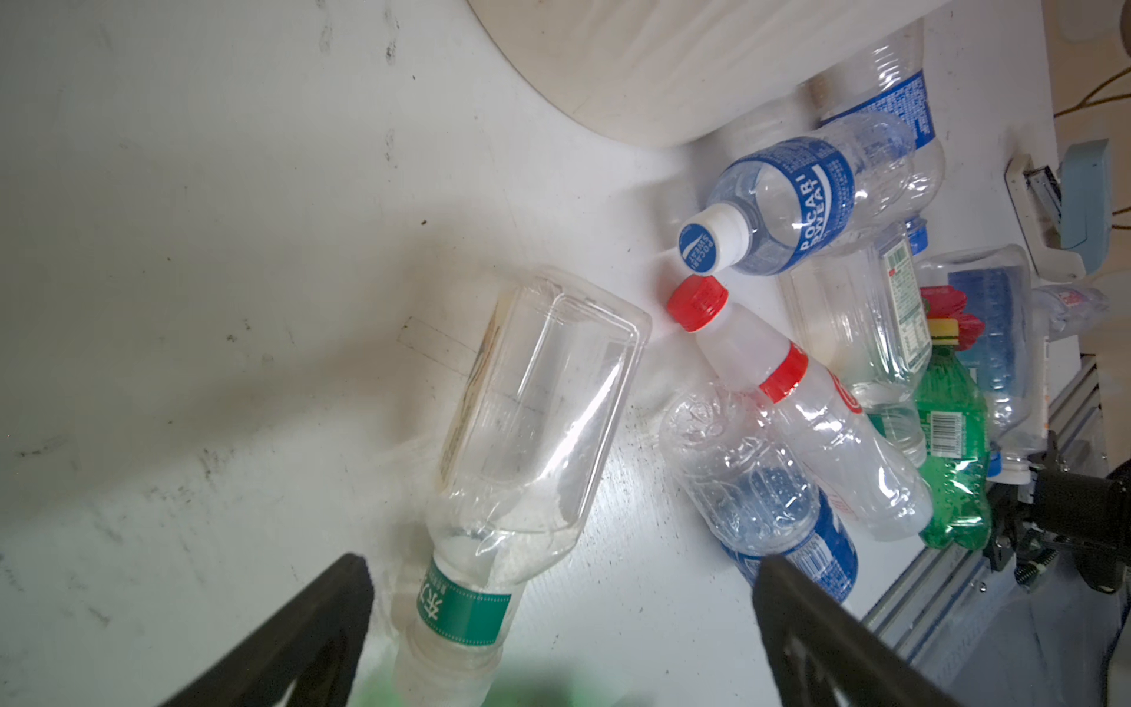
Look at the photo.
Input: Towing the labelled bottle at <819, 185> and the green bottle at <948, 396> away from the lens together, is the labelled bottle at <819, 185> the trailing one?
Output: yes
Input: In a list sorted by decreasing x-coordinate, would an object exactly at the image centre come after or before the green bottle at <948, 396>?
Output: after
Input: Pulled directly away from the camera, would the Pocari Sweat bottle at <767, 514> lead the way ahead of the green bottle at <948, 396>?
Output: no
Input: From the camera's view, which of the two is not the rightmost: the Pocari Sweat bottle at <767, 514> or the green bottle at <948, 396>?
Output: the Pocari Sweat bottle
